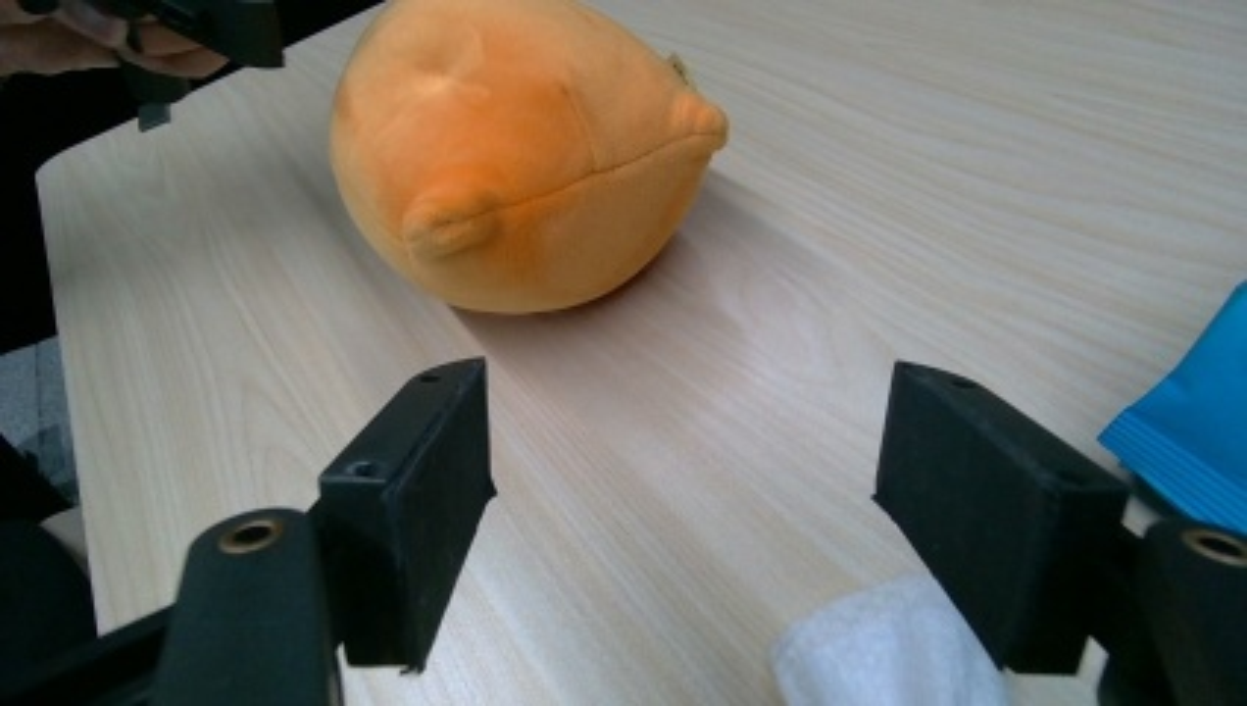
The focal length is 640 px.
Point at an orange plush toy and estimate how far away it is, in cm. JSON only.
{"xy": [524, 139], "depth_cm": 18.4}
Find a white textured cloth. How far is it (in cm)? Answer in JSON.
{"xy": [886, 651], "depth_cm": 14.4}
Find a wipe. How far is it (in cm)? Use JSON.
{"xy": [1174, 436], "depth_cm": 14.8}
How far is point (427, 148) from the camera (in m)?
0.185
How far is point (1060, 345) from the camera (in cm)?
20.1
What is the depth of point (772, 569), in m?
0.175
